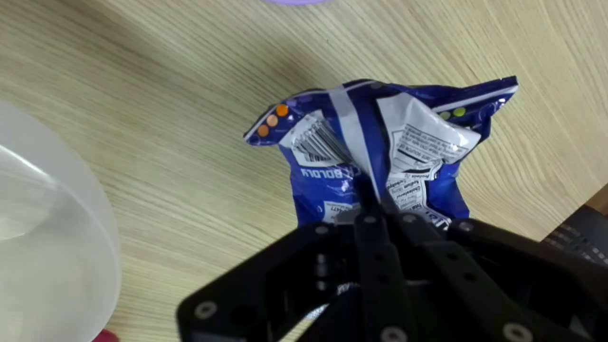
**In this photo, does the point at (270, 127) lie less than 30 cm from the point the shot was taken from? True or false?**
true

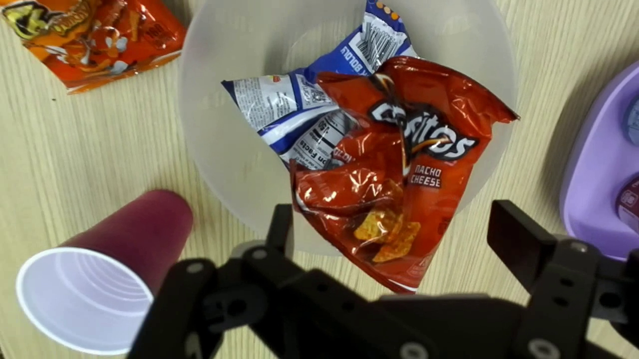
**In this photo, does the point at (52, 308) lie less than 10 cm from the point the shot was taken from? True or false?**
false

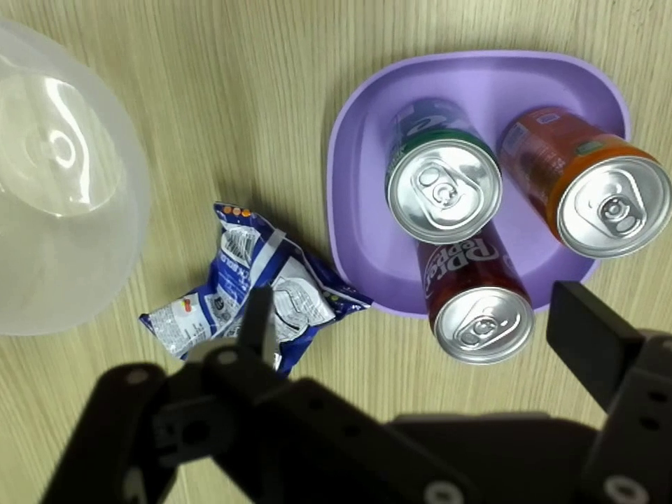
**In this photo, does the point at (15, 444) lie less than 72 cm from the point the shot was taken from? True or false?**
true

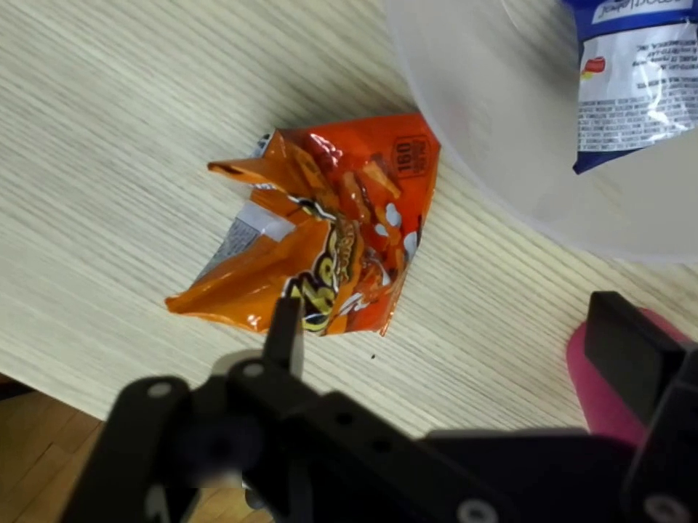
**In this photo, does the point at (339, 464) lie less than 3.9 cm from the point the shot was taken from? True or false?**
false

